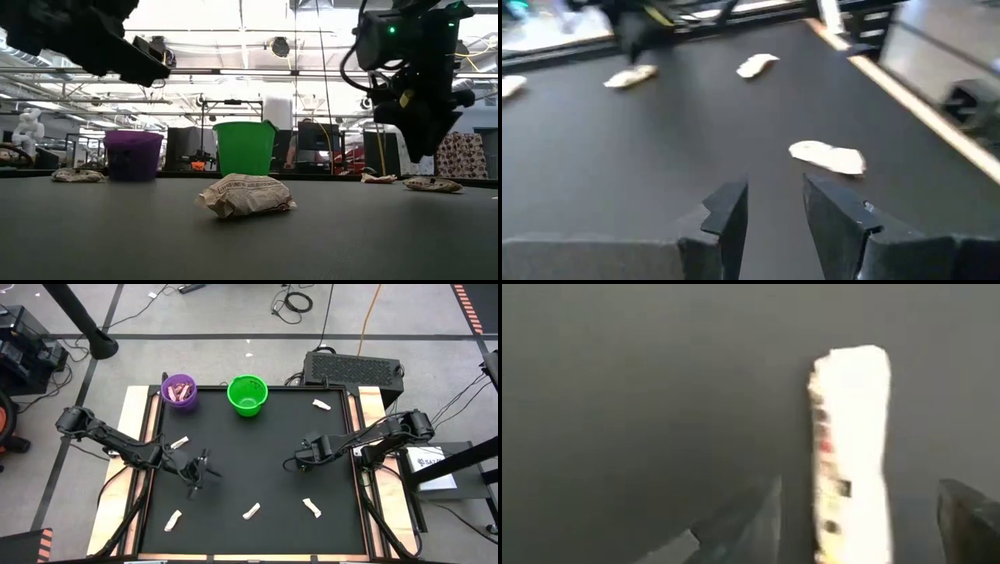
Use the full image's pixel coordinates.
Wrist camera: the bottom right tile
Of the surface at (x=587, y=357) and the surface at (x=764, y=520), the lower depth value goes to the surface at (x=764, y=520).
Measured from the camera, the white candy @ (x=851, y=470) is 146 mm away.
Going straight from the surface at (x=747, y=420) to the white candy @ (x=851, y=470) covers 40 mm.
